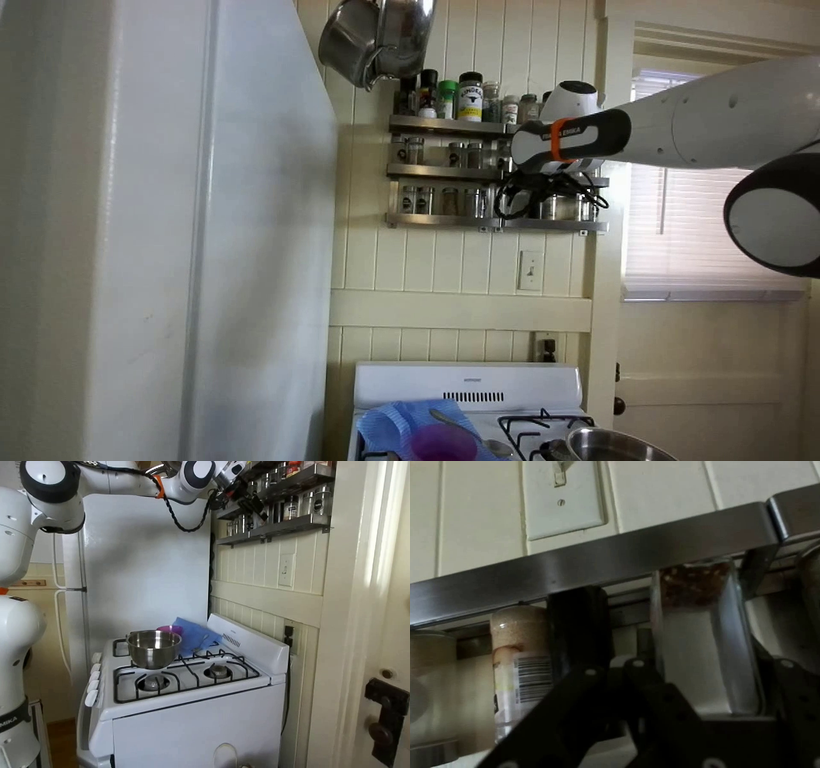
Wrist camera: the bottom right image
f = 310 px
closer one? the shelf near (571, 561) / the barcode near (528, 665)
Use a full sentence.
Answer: Depth-wise, of the shelf near (571, 561) and the barcode near (528, 665), the nearer is the shelf.
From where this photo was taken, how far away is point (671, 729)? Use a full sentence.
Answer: Point (671, 729) is at a depth of 3.2 inches.
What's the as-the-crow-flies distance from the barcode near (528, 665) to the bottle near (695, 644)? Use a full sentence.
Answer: distance from the barcode near (528, 665) to the bottle near (695, 644) is roughly 4.3 inches
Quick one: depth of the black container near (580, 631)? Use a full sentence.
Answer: The black container near (580, 631) sits 7.3 inches from the camera.
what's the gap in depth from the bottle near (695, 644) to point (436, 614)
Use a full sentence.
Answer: Compared with the bottle near (695, 644), point (436, 614) is farther from the lens by 1.1 inches.
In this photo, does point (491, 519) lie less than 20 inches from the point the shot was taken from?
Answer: Yes.
